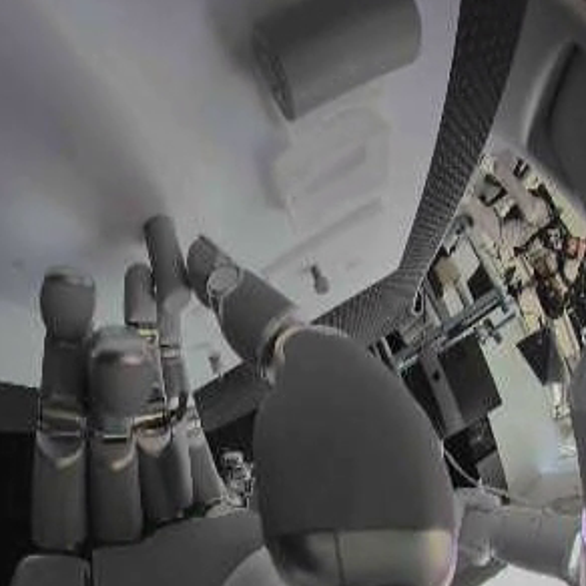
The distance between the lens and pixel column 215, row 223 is sixteen centimetres.
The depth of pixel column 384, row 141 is seventeen centimetres.
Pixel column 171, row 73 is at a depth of nine centimetres.
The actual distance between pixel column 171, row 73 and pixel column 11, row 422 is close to thirty-four centimetres.
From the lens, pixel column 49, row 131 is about seven centimetres away.
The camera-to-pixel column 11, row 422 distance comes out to eighteen centimetres.
